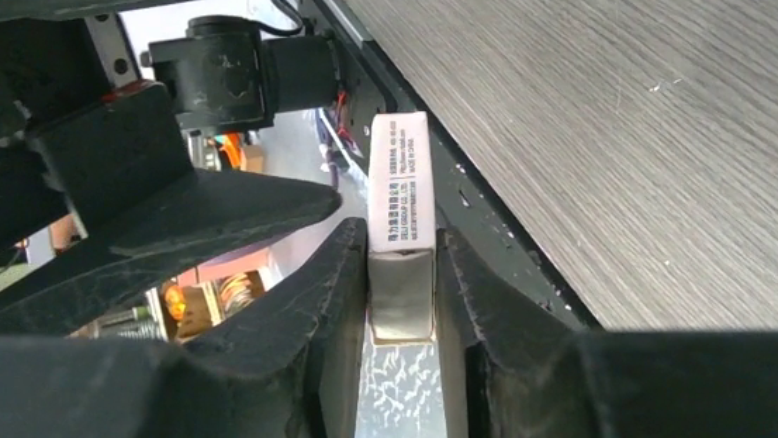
Along the direction of approach, how far does the staple box @ (400,166) lie ahead of the tips? Report lengths in millimeters.
13
